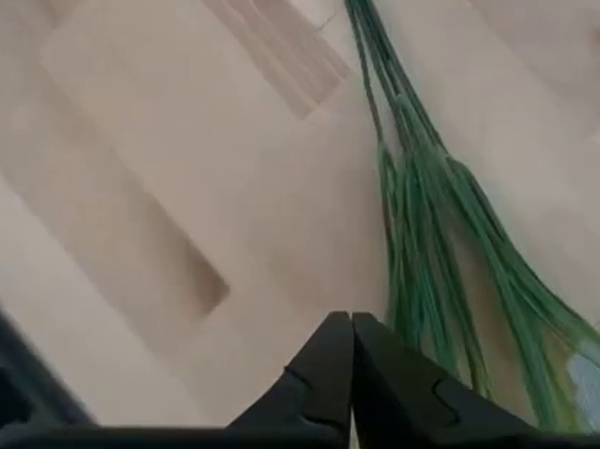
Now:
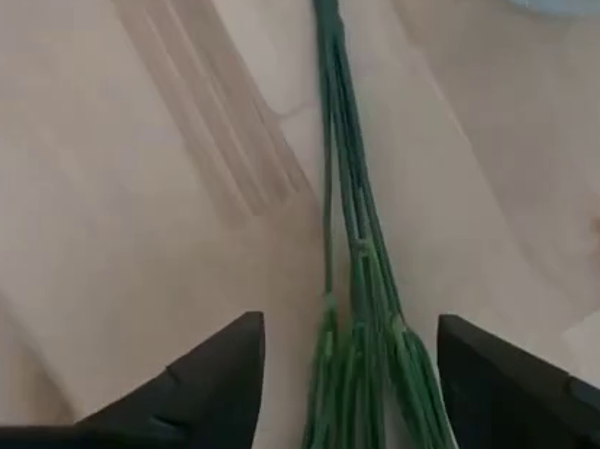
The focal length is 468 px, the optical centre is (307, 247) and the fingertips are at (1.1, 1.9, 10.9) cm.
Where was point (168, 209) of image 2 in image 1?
[256, 116]
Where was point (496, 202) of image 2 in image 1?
[502, 41]
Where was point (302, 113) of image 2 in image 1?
[334, 19]
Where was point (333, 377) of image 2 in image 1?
[399, 203]
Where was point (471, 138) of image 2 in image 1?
out of view
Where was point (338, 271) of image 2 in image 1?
[385, 123]
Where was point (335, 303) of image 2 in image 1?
[387, 147]
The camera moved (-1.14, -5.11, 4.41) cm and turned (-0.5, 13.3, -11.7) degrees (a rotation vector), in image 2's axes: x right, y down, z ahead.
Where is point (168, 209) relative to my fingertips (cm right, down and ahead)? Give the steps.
Same point in image 1: (256, 116)
Lens distortion: small
With the camera's turn undone = (256, 116) rotated by (0.5, -13.3, 11.7) degrees = (172, 86)
Shift in y = 86 - 209 = -123 px
Pixels from centre = 86 - 247 = -161 px
Depth = (focal length × move down - pixels from centre × move ahead) / shift = (468 × (-5.11) - (-161) × 4.41) / (-123) = (-2391.48 - (-710.01)) / (-123) = -1681.47 / (-123) = 13.7 cm
Right of the camera = (x - centre x) × depth / focal length = (168 - 307) × 13.7 / 468 = -4.1 cm
Down from the camera = (y - centre y) × depth / focal length = (209 - 247) × 13.7 / 468 = -1.1 cm
Offset = (right, down, depth) - fingertips = (-4.1, -1.1, 13.7) - (1.1, 1.9, 10.9) = (-5.2, -3.0, 2.8) cm
Between the fingers? no
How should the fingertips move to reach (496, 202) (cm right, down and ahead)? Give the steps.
Same point in image 1: (502, 41)
Lens distortion: small
With the camera's turn undone = (502, 41) rotated by (0.5, -13.3, 11.7) degrees = (419, 82)
Shift in y = 82 - 202 = -120 px
Pixels from centre = 82 - 247 = -165 px
Depth = (focal length × move down - pixels from centre × move ahead) / shift = (468 × (-5.11) - (-165) × 4.41) / (-120) = (-2391.48 - (-727.65)) / (-120) = -1663.83 / (-120) = 13.9 cm
Right of the camera = (x - centre x) × depth / focal length = (496 - 307) × 13.9 / 468 = 5.6 cm
Down from the camera = (y - centre y) × depth / focal length = (202 - 247) × 13.9 / 468 = -1.3 cm
Offset = (right, down, depth) - fingertips = (5.6, -1.3, 13.9) - (1.1, 1.9, 10.9) = (4.5, -3.2, 3.0) cm
Between the fingers? no
